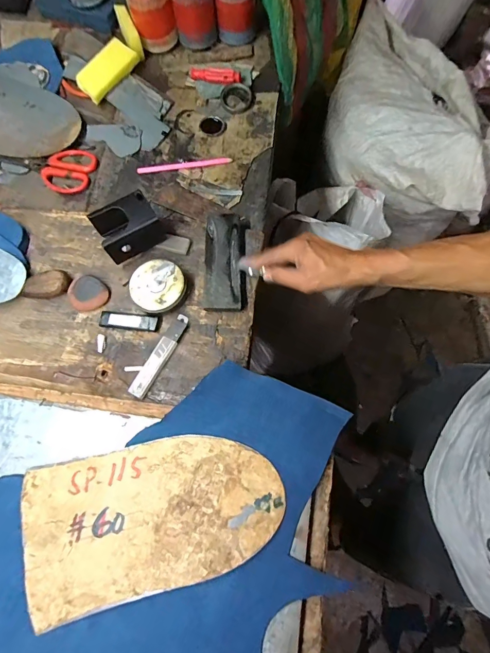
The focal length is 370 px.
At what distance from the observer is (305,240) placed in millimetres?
466

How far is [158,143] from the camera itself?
0.62m

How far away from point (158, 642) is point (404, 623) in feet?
3.72

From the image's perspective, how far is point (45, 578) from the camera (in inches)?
16.03

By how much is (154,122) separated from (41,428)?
0.51m

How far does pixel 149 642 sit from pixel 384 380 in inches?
45.26

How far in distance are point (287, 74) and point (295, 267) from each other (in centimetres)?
39.2

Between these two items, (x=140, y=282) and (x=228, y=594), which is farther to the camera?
(x=140, y=282)

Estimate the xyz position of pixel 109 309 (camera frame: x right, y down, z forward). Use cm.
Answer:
(-18.8, -2.6, 52.1)

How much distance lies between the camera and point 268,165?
594 millimetres

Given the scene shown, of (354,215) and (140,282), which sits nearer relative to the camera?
(140,282)

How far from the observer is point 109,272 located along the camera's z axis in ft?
1.76

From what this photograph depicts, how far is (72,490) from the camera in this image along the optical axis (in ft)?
1.40

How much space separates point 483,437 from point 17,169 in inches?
30.65

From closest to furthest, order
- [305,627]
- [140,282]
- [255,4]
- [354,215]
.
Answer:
[305,627] < [140,282] < [255,4] < [354,215]

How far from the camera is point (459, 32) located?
4.428 feet

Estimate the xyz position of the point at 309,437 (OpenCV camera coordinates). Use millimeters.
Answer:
(74, 126, 428)

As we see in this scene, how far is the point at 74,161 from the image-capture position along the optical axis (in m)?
0.61

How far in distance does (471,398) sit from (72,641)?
53.0 cm

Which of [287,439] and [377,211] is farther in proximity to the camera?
[377,211]

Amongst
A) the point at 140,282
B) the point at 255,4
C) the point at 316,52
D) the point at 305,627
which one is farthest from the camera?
the point at 316,52

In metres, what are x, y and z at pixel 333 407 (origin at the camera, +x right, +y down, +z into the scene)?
(0.106, 0.095, 0.441)

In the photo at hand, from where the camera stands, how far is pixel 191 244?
542mm
